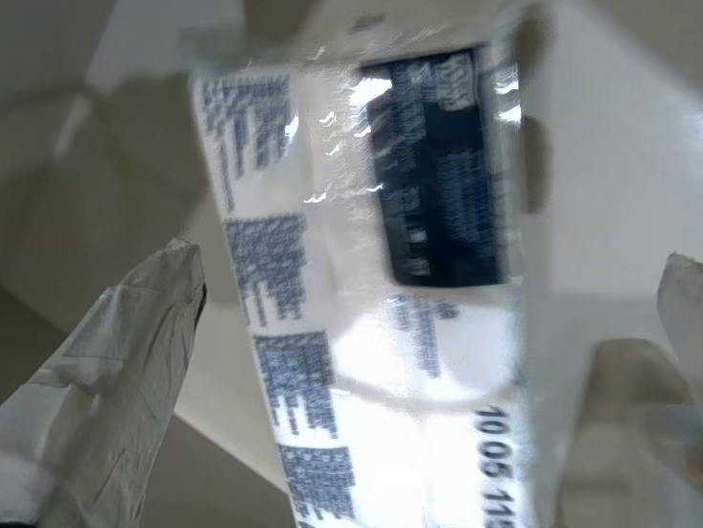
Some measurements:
distance from camera to the tissue pack seen at (375,332)?
Answer:
206 mm
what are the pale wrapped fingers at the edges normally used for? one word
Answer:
Gripping
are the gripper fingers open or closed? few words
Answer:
Open, spread apart
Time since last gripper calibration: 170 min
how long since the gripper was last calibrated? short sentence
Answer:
The gripper was last calibrated 170 minutes ago.
Point (566,521) and point (521,379): which is further from the camera?
Answer:
Point (566,521)
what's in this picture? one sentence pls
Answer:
A blurry wrist-camera view of a shiny clear-wrapped packet with printed text and a dark blue label, with pale wrapped gripper fingers on either side.
